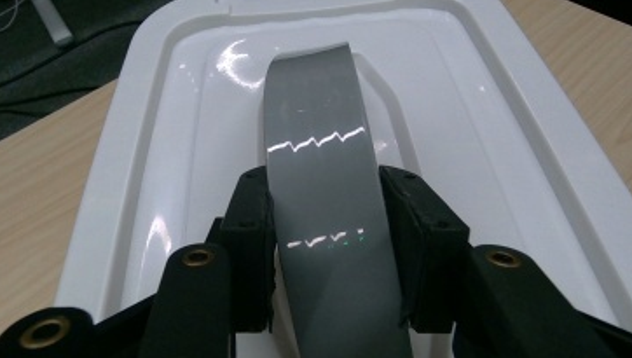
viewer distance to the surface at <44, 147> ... 306mm
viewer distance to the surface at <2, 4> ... 1572mm
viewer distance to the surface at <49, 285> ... 240mm
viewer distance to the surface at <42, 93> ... 1260mm
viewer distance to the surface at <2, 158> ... 301mm
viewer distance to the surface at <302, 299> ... 92mm
